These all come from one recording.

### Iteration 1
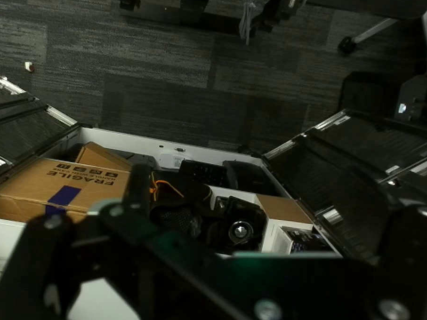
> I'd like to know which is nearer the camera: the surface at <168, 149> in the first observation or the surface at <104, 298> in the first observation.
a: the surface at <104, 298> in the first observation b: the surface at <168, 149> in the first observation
a
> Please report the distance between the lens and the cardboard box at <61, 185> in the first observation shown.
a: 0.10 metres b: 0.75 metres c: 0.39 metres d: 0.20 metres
b

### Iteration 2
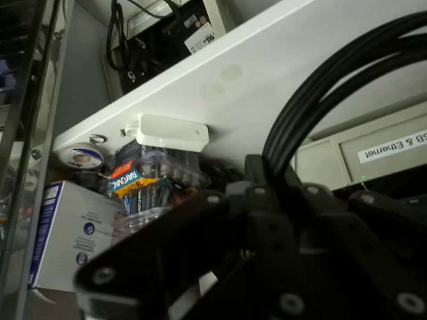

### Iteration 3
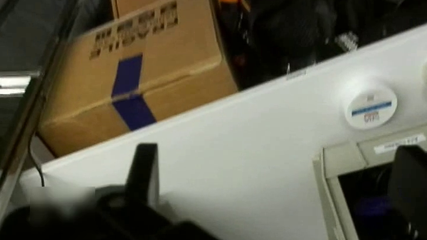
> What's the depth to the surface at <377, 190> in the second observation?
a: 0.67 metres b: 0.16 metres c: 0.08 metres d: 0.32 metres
d
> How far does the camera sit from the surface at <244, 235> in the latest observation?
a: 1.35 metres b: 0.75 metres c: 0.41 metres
b

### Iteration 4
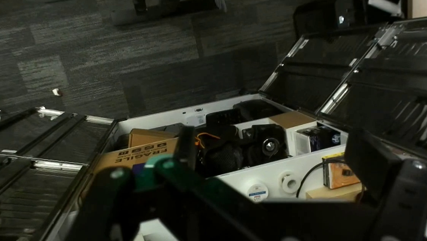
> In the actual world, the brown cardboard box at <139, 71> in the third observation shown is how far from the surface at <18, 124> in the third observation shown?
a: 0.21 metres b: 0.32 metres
a
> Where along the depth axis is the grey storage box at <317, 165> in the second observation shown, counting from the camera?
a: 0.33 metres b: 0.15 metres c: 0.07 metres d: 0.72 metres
a
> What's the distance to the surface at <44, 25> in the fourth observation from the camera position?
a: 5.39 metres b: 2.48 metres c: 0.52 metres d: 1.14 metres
d
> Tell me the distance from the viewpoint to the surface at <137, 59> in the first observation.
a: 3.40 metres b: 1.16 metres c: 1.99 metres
b
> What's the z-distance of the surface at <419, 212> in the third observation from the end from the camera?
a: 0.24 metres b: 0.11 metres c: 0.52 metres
b
